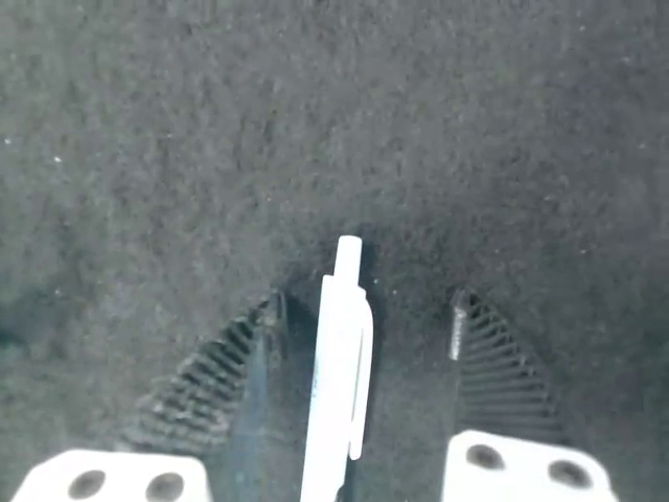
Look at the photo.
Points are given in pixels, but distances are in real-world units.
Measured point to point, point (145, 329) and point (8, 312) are 37 millimetres apart.
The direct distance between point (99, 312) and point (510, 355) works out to 103 millimetres.
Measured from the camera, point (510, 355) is 98 millimetres away.
